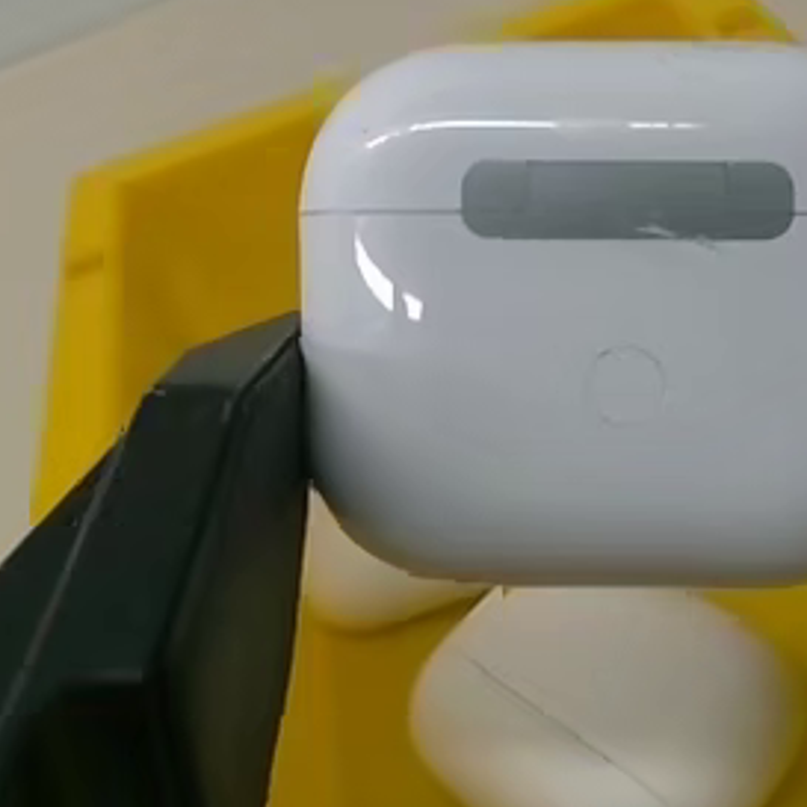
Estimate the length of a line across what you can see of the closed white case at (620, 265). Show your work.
Physical span: about 4.2 cm
Opposite edges: (620, 45), (620, 583)
Apparent span = 583 - 45 = 538 px
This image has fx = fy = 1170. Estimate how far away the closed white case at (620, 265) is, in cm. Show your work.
Depth = focal length * physical span / apparent span = 1170 * 4.2 / 538 = 9.1 cm
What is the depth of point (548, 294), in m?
0.09
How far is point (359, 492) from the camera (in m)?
0.09
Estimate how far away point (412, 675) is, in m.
0.18
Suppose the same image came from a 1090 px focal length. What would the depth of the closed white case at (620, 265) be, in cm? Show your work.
Depth = focal length * physical span / apparent span = 1090 * 4.2 / 538 = 8.5 cm
